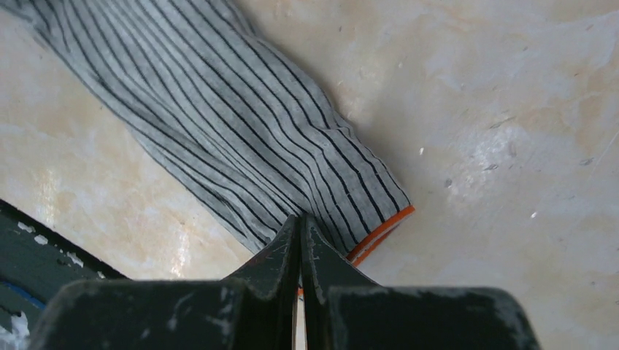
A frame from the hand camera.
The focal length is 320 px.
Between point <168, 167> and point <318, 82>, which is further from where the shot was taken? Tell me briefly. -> Comparing point <168, 167> and point <318, 82>, the more distant object is point <168, 167>.
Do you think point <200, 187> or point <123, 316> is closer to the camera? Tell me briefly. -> Depth-wise, of point <200, 187> and point <123, 316>, the nearer is point <123, 316>.
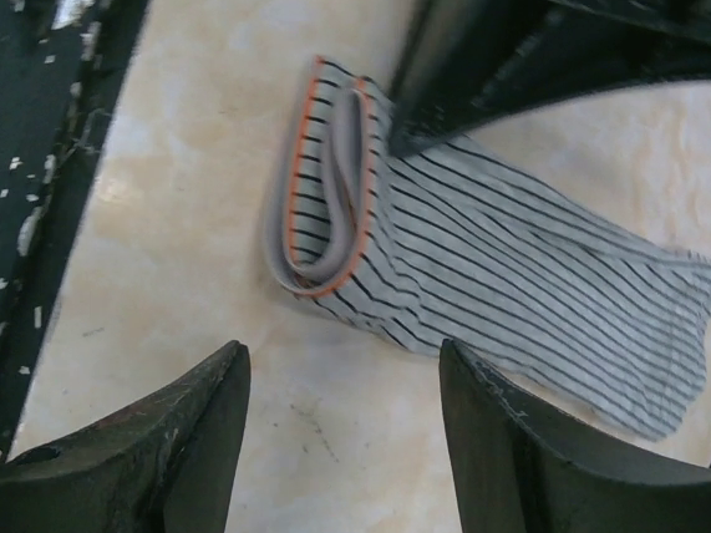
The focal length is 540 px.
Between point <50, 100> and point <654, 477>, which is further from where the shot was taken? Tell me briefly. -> Comparing point <50, 100> and point <654, 477>, the more distant object is point <50, 100>.
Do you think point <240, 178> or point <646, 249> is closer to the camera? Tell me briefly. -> Depth-wise, of point <240, 178> and point <646, 249>, the nearer is point <240, 178>.
